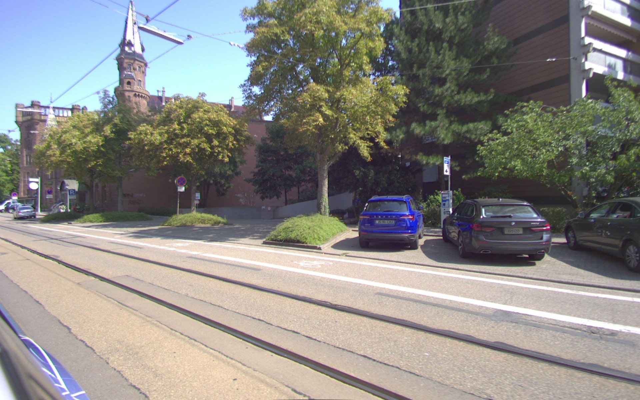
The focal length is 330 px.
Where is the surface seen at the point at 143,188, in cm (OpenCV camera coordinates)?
(-2099, -125, 4061)

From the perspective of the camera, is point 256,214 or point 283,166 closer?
point 283,166

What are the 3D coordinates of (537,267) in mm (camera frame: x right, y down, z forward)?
(4785, 1434, 7152)

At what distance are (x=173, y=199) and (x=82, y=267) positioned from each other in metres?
36.2

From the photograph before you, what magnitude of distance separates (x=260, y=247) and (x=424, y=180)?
16598 mm

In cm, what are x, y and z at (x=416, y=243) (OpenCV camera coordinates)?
(294, 124, 962)

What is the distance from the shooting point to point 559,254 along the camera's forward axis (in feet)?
27.3

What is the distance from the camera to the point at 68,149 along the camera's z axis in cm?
2807

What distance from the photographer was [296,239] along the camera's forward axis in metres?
10.9

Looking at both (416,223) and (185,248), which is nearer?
(416,223)

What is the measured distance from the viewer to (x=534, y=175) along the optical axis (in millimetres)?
13839

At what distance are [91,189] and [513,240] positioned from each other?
39644mm

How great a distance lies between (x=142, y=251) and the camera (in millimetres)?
10538

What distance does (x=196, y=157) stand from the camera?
71.8ft

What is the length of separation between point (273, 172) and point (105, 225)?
15.1 meters

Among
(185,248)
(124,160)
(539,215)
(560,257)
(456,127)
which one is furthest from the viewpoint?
(124,160)

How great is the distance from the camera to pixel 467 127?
1553cm

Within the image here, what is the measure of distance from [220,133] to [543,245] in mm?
18444

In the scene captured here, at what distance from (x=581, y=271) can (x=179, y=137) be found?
1975 cm

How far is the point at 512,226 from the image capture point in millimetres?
7351

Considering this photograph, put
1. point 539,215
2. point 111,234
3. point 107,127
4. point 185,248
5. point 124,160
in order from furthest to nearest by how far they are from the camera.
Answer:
point 124,160
point 107,127
point 111,234
point 185,248
point 539,215

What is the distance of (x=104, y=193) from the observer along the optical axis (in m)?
41.0

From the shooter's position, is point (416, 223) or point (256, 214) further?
point (256, 214)
